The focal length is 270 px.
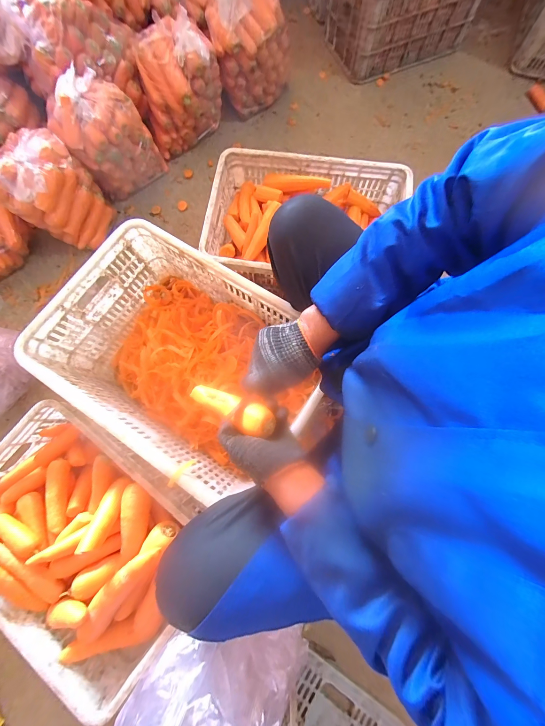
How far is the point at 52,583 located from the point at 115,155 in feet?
3.86

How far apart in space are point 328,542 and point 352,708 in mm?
789

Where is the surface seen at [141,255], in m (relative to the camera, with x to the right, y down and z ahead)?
(-0.361, -0.296, 0.738)

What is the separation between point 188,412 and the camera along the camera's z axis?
2.336 ft

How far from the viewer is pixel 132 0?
95.8cm

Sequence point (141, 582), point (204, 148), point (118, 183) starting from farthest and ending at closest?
point (204, 148) > point (118, 183) > point (141, 582)

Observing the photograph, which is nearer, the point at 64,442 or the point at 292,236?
the point at 292,236

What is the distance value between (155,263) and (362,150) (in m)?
0.97

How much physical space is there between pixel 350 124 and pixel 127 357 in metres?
1.26

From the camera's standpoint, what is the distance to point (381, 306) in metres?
0.35

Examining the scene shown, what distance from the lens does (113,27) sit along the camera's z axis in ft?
2.97

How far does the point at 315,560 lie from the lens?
11.53 inches

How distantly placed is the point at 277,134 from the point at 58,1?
75.1 cm

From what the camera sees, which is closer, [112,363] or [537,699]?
[537,699]

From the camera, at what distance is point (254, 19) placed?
2.989ft

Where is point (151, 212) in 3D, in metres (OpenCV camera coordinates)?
(-0.476, -0.589, 1.055)

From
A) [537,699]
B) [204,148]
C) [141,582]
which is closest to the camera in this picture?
[537,699]

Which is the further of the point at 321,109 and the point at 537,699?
the point at 321,109

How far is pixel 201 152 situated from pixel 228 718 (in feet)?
5.42

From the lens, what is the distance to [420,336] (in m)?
0.25

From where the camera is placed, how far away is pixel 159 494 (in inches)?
21.45

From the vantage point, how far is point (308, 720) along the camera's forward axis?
67.0 cm

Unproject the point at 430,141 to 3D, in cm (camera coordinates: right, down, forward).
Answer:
(64.9, -91.2, 110.5)
